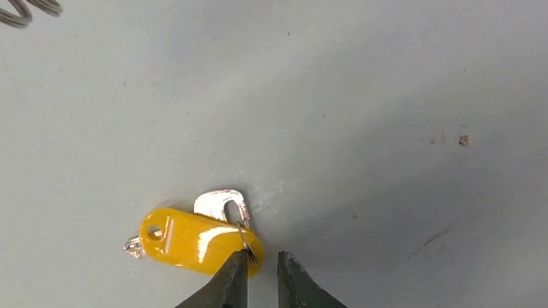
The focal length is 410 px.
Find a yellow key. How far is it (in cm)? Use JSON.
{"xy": [196, 242], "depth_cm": 15.6}
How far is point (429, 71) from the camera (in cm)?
14.9
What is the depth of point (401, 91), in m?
0.150
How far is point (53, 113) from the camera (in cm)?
16.8
